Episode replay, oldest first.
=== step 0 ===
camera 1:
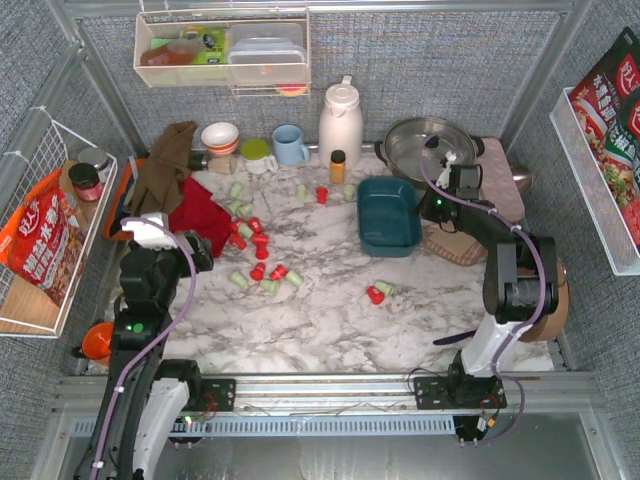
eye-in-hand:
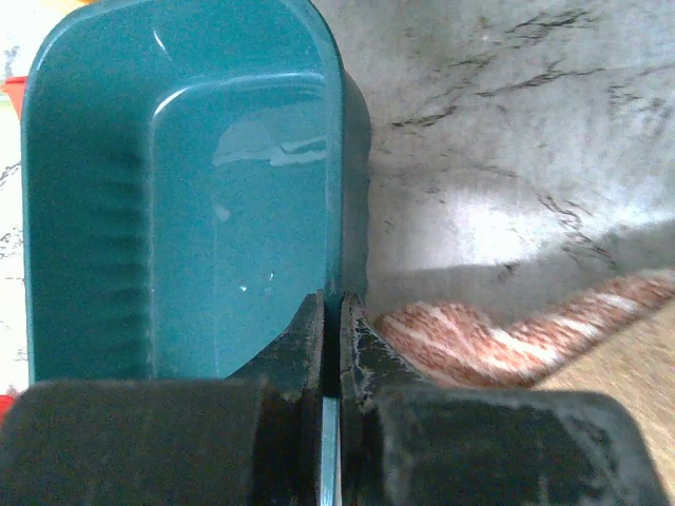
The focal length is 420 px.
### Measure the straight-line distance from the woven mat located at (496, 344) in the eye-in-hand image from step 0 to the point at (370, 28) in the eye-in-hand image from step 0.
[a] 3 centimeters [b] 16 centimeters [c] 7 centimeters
b

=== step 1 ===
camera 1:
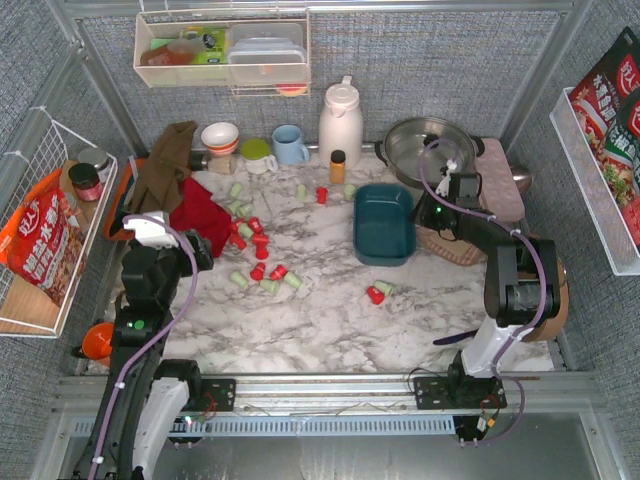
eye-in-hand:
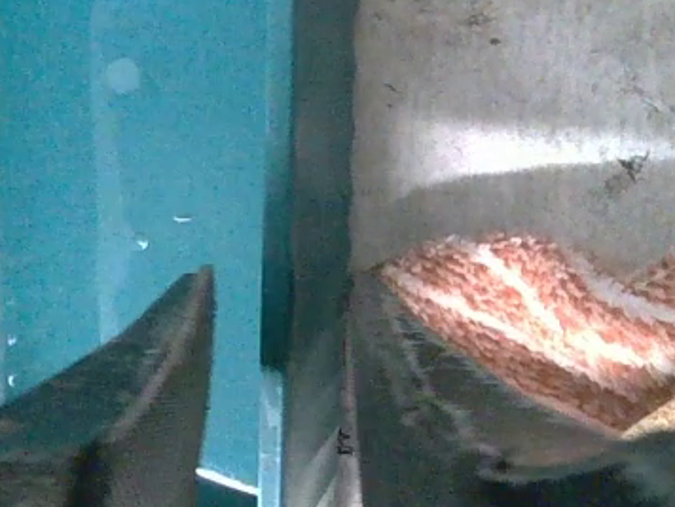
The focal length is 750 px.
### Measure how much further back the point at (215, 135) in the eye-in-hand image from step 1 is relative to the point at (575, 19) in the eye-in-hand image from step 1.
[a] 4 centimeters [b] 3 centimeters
a

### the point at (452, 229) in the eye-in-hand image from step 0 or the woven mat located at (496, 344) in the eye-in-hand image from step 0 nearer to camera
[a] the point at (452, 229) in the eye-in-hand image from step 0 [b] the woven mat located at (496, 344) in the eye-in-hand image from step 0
b

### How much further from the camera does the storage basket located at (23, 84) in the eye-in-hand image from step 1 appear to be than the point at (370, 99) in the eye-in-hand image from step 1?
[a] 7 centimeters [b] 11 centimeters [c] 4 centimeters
c

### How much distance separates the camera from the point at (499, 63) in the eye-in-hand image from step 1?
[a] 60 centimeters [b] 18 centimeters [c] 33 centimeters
b

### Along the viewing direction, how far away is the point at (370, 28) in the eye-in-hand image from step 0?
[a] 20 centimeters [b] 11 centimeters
a

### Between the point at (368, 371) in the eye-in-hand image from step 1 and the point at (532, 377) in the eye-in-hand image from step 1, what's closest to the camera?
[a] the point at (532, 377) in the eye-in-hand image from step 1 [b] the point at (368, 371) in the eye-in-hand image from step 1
b

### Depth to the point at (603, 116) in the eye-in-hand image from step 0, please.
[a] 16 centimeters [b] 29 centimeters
a

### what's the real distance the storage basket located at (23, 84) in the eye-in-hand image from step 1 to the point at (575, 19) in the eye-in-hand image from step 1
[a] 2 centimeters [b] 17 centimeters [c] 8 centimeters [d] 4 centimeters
b

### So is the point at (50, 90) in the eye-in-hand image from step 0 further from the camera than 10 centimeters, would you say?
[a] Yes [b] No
a

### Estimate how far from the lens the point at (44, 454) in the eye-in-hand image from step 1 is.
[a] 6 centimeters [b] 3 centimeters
a

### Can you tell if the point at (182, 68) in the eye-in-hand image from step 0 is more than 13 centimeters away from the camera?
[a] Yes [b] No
a

